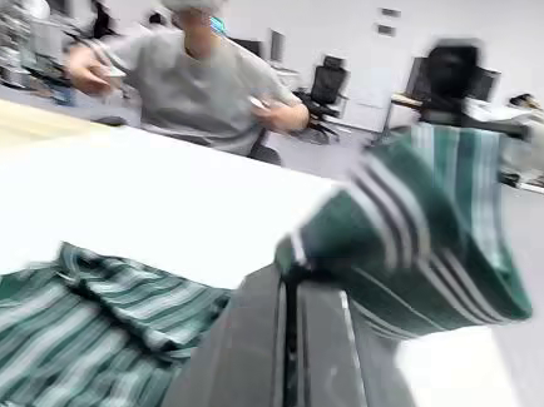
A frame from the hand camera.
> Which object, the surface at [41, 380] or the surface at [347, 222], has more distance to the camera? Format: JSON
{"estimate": "surface at [41, 380]"}
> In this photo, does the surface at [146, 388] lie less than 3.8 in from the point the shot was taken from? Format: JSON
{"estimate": false}
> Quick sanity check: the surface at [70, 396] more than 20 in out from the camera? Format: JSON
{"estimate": false}
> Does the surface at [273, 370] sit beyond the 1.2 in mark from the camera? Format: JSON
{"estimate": true}
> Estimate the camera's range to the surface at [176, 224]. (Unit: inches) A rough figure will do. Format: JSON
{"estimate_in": 17}
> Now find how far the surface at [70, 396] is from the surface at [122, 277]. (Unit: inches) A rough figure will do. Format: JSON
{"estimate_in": 4}
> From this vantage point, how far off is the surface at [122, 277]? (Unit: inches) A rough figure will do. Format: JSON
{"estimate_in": 12}
